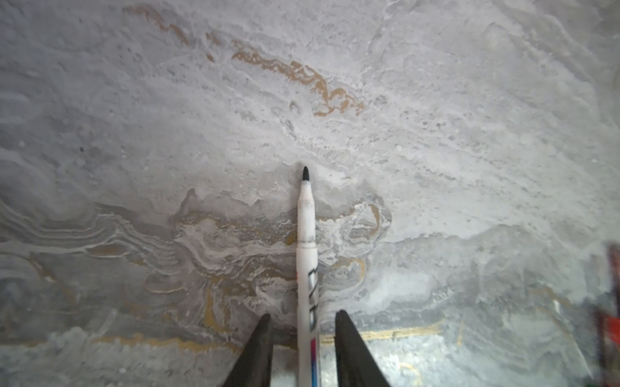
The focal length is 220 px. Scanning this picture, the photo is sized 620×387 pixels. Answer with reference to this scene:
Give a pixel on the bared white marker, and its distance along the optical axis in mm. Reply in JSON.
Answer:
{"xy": [306, 267], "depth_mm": 95}

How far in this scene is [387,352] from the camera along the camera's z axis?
107 mm

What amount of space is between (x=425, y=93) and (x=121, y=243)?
6.56 inches

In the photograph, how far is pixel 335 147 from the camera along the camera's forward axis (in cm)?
11.1

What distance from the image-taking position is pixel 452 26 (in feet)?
0.41

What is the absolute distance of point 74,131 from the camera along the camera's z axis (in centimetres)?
9.6

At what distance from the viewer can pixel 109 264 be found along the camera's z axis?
9.4 cm

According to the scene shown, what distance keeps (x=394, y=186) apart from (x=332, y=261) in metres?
0.05

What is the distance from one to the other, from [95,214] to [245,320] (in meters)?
0.08

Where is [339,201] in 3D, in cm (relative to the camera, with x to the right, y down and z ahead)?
(1.7, 0.2, 11.0)

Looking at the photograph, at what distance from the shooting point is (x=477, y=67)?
0.416 ft

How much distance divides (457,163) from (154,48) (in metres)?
0.16

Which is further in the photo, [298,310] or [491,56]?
[491,56]

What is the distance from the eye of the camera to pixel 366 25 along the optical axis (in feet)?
0.39

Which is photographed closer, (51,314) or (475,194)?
(51,314)

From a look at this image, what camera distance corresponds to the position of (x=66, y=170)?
94 millimetres

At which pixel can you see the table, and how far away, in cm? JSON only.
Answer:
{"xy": [436, 133], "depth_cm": 12.0}

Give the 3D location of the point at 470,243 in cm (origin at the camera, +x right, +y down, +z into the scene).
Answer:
(9.0, 2.3, 11.8)
